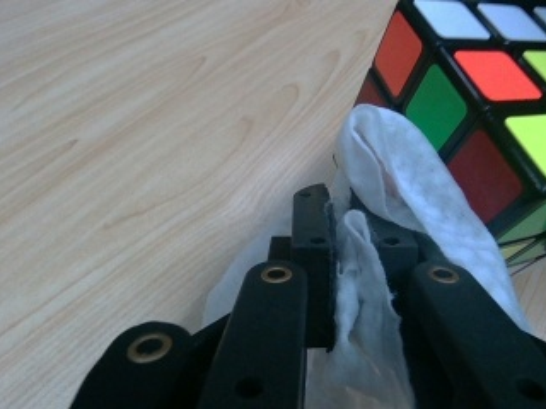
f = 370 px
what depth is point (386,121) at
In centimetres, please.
Roughly 9.8 centimetres
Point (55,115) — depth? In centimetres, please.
Roughly 22.2 centimetres
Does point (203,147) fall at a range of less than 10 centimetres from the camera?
No
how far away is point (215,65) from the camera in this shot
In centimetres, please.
Roughly 24.8 centimetres
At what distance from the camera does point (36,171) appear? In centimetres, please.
Roughly 19.9 centimetres
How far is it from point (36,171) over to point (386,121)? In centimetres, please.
Roughly 18.2 centimetres
